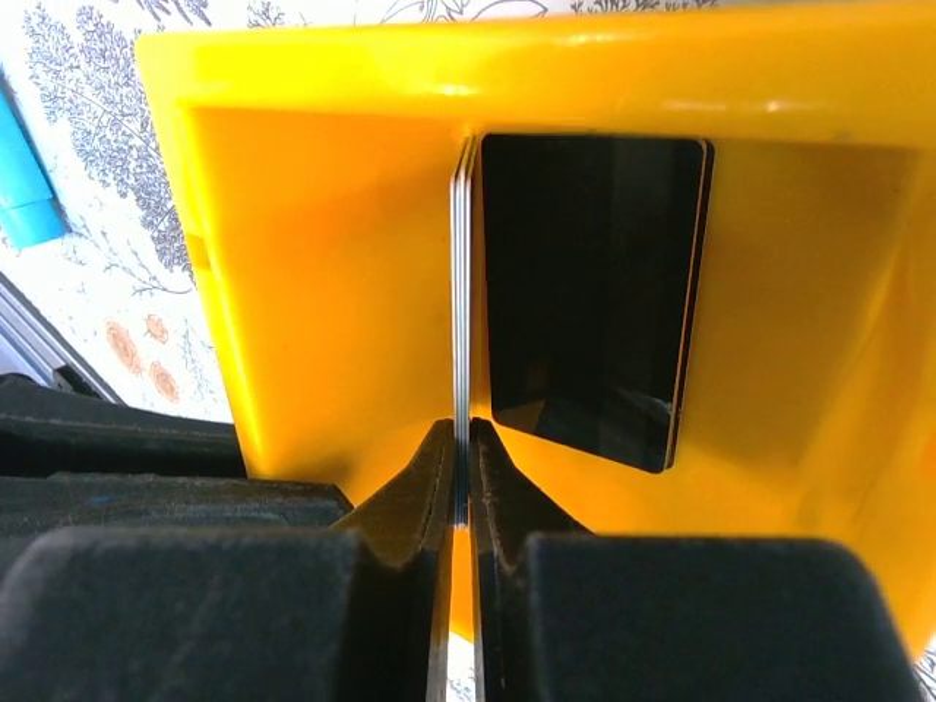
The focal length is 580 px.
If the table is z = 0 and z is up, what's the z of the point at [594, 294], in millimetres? Its height is 0 millimeters.
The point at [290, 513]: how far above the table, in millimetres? It's 73 millimeters up.
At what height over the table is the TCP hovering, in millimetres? I'd estimate 27 millimeters.
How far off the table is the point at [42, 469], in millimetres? It's 101 millimeters up.
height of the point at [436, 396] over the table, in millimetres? It's 19 millimeters up.
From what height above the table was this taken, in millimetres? The camera is at 124 millimeters.
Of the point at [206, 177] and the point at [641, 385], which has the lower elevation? It's the point at [641, 385].
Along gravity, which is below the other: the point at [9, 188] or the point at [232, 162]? The point at [9, 188] is lower.
